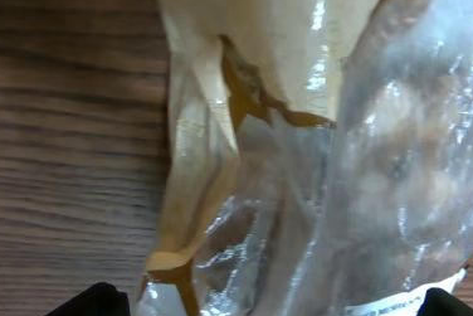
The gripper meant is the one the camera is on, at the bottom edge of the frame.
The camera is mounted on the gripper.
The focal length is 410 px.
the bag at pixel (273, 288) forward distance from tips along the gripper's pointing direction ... 1.2 centimetres
